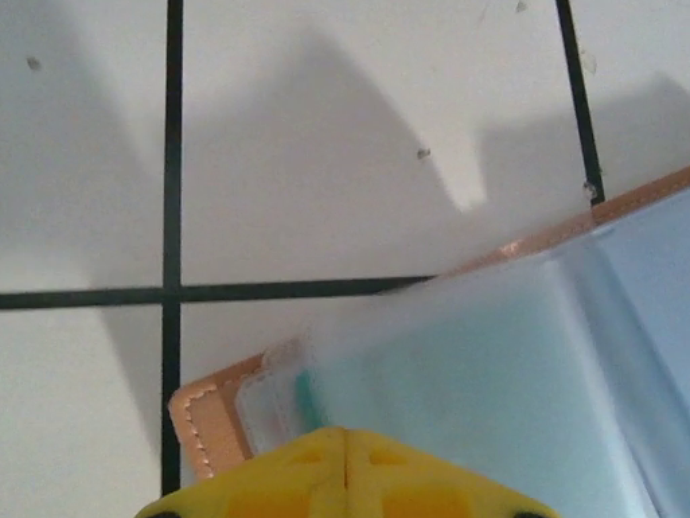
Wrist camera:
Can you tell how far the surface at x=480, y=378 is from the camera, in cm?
About 11.6 cm from the camera.
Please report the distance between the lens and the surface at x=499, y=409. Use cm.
11.4 cm, roughly.
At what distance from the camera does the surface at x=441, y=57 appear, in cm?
Approximately 13.3 cm.
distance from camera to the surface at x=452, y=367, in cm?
Approximately 11.6 cm.
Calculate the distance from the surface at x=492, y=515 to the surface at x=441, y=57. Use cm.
I get 10.7 cm.
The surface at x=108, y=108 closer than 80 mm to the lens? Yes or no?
no
